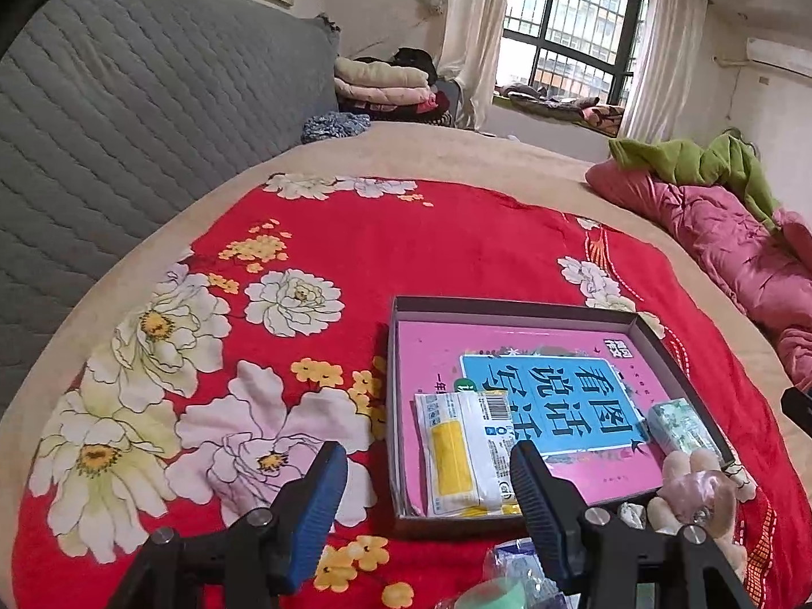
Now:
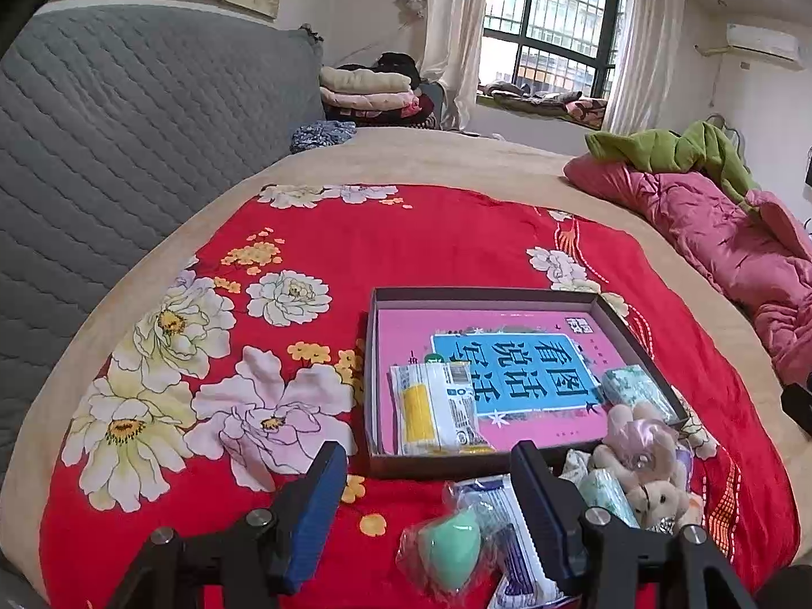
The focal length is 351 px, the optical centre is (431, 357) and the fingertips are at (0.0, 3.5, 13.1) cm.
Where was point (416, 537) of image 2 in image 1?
out of view
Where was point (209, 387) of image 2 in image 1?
[197, 408]
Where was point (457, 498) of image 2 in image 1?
[499, 564]
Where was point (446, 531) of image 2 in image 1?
[486, 604]
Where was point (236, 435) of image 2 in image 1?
[227, 477]
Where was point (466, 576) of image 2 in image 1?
out of view
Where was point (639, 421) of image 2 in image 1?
[699, 473]
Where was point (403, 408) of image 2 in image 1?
[433, 449]
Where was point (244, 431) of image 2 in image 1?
[237, 472]
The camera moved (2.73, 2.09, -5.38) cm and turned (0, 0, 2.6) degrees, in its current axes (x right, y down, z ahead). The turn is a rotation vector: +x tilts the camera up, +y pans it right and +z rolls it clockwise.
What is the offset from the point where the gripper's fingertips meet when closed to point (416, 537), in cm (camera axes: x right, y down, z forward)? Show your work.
Match in image 1: out of view, so can't triangulate
Estimated depth ≈ 19.8 cm
Right of the camera ≈ -0.9 cm
Down from the camera ≈ 11.2 cm
Offset = (right, down, depth) - fingertips = (-0.9, 11.2, 19.8) - (0.0, 3.5, 13.1) = (-0.9, 7.7, 6.7) cm
Would closing now pinch that exact spot? no
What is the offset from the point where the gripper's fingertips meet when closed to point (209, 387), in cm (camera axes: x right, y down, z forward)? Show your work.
Match in image 1: (197, 408)
Lens distortion: too large to triangulate
Estimated depth ≈ 28.4 cm
Right of the camera ≈ -21.0 cm
Down from the camera ≈ 2.9 cm
Offset = (right, down, depth) - fingertips = (-21.0, 2.9, 28.4) - (0.0, 3.5, 13.1) = (-21.0, -0.6, 15.3) cm
Would closing now pinch that exact spot? no
